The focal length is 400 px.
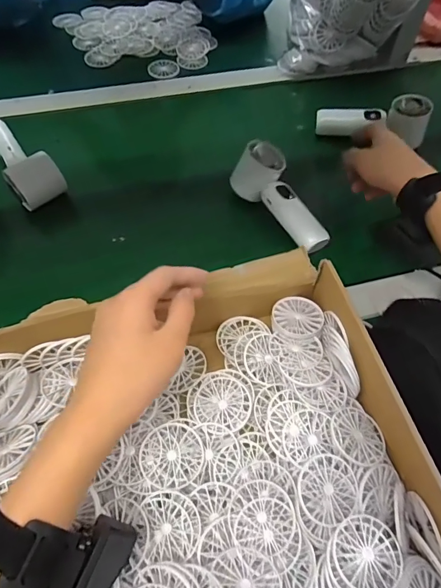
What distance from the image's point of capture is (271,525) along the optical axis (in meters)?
0.291

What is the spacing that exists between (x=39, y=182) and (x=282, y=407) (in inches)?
15.20

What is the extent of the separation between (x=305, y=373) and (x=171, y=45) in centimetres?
63.3

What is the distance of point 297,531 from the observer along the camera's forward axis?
0.292 metres

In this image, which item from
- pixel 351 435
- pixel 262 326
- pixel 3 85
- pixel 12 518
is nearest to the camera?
pixel 12 518

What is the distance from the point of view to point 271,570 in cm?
27.6

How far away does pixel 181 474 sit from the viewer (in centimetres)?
31.5

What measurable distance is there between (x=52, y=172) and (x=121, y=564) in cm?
43.0

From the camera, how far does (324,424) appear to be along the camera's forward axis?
34.1cm

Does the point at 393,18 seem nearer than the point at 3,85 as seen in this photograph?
Yes

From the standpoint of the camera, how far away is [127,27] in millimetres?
726

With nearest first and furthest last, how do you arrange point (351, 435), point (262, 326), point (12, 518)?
point (12, 518)
point (351, 435)
point (262, 326)

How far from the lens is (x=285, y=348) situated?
37.9 centimetres

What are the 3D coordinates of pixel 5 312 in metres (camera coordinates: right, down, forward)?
(-0.295, 0.026, 0.552)

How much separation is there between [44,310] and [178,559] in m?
0.221

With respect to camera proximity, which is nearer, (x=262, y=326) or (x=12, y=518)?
(x=12, y=518)

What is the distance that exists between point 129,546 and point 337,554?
0.491ft

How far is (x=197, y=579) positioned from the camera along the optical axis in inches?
10.70

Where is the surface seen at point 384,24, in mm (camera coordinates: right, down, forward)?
(244, -400, 600)

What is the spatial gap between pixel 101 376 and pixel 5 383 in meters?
0.158

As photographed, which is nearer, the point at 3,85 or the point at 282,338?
the point at 282,338

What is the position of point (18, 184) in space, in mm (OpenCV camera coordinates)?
(-236, -127, 475)

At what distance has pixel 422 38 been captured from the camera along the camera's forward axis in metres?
0.731
